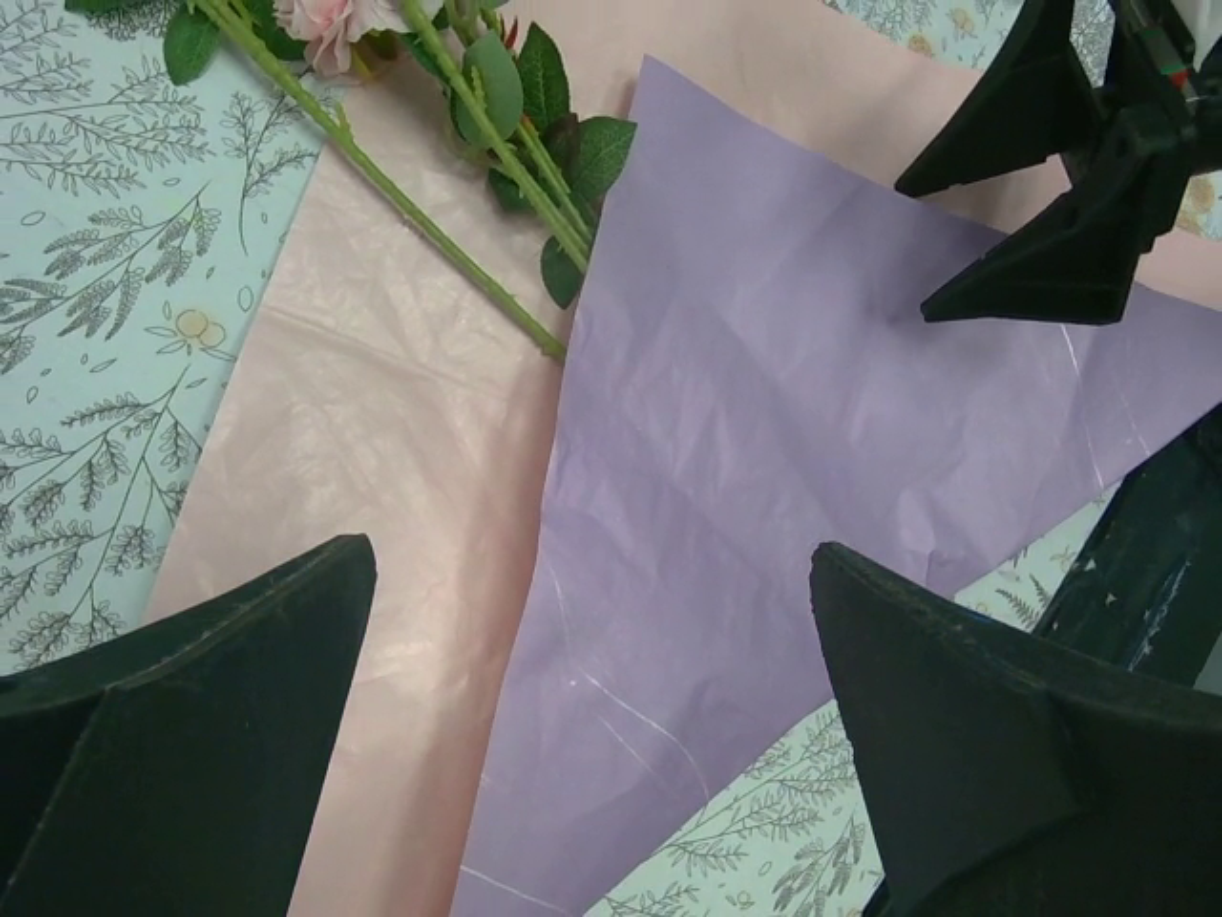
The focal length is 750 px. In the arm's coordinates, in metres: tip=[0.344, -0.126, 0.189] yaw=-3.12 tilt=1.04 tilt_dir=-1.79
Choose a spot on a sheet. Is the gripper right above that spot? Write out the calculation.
Sheet: pixel (766, 405)
Spot straight below the gripper: (439, 554)
Offset right in the picture ≈ 0.157 m
Offset up in the picture ≈ 0.073 m
Picture right, in the arm's axes = (cos(yaw), sin(yaw)) = (cos(-3.12), sin(-3.12)) = (-1.000, -0.022)
Picture up, in the arm's axes = (-sin(yaw), cos(yaw)) = (0.022, -1.000)
Move = offset right * picture right + offset up * picture up = 0.157 * (-1.000, -0.022) + 0.073 * (0.022, -1.000) = (-0.155, -0.076) m
New position = tip + move = (0.344, -0.126) + (-0.155, -0.076) = (0.189, -0.202) m
Distance to move = sqrt((-0.155)^2 + (-0.076)^2) = 0.173 m
Lined up (within 0.02 m)? 0.173 >= 0.02, so no
